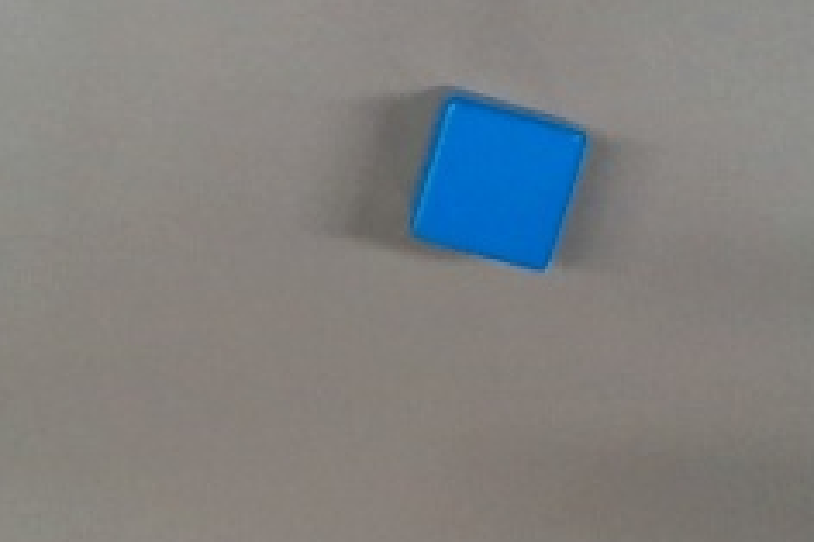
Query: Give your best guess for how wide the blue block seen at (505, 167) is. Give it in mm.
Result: Around 52 millimetres, I'd say.
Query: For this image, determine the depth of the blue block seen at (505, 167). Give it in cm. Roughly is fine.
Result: Estimated at 45 centimetres.
